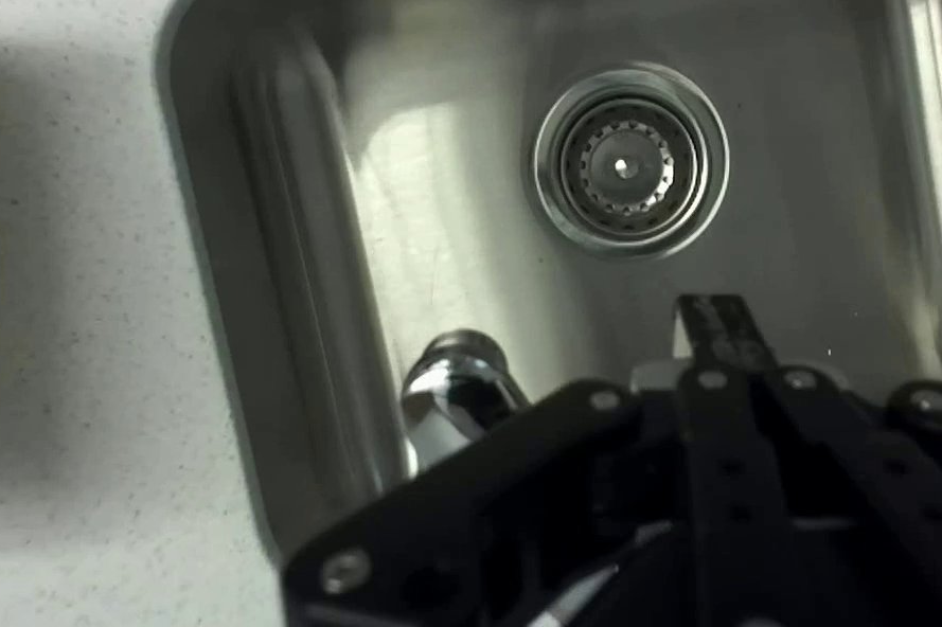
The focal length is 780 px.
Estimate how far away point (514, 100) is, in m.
0.463
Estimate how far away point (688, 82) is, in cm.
46.1
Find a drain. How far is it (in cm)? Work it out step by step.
Location: (628, 154)
Endpoints: (534, 171), (724, 150)
Size in the image = √((724 − 534)² + (171 − 150)²) = 191 px
Real size ≈ 11.5 cm
Distance from the camera = focal length × real size / size in the image = 780 × 11.5 / 191 = 47.0 cm
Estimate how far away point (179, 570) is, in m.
0.322
